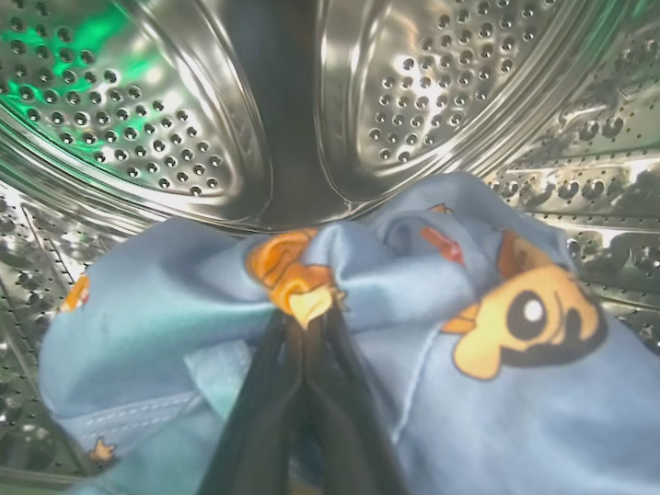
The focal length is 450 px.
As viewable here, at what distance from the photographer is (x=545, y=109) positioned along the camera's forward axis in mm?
302

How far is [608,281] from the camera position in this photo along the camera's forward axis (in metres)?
0.255

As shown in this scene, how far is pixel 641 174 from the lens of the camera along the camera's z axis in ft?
0.830

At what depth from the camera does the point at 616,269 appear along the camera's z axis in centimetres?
25.3

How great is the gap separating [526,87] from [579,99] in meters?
0.035

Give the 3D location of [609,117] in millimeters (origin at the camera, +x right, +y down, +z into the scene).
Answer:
(169, -79, 270)

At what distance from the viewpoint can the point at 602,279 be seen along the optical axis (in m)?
0.258

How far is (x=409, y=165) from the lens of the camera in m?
0.332

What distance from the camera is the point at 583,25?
27.3 cm

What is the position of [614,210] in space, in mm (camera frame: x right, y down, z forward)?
(164, -22, 263)

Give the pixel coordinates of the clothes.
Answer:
(556, 425)

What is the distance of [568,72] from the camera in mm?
288
